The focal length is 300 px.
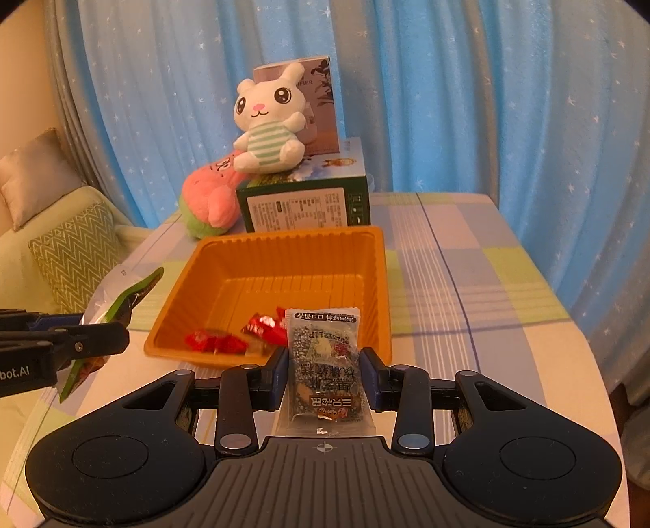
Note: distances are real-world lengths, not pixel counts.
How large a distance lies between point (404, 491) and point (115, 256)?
1402 millimetres

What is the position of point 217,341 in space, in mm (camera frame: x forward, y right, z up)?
(328, -121, -69)

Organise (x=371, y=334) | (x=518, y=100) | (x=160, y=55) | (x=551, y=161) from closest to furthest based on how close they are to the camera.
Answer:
(x=371, y=334)
(x=518, y=100)
(x=551, y=161)
(x=160, y=55)

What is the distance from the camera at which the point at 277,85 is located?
40.5 centimetres

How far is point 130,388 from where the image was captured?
0.334 meters

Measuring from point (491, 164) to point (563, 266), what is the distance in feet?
1.210

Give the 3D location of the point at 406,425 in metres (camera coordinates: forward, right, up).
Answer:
(0.063, 0.019, -0.034)

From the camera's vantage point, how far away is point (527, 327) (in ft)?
1.082

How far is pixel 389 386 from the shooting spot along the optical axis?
3.71 inches

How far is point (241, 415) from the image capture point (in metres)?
0.067

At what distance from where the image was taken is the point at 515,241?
1.546 ft

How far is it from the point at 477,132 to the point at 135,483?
0.738 m

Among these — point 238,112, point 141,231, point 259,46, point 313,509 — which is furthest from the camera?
point 141,231

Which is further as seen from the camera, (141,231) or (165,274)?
(141,231)

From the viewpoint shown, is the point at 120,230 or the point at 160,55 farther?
the point at 120,230

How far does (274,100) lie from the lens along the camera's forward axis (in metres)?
0.406

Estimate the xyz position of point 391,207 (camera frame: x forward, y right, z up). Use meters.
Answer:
(0.608, 0.139, 0.152)

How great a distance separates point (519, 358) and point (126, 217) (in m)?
1.624

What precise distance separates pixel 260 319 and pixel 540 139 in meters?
0.733

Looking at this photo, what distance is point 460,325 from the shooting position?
35.3 cm

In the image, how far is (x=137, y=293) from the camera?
0.167 m

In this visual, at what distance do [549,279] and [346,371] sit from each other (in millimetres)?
836

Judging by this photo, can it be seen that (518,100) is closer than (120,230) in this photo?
Yes
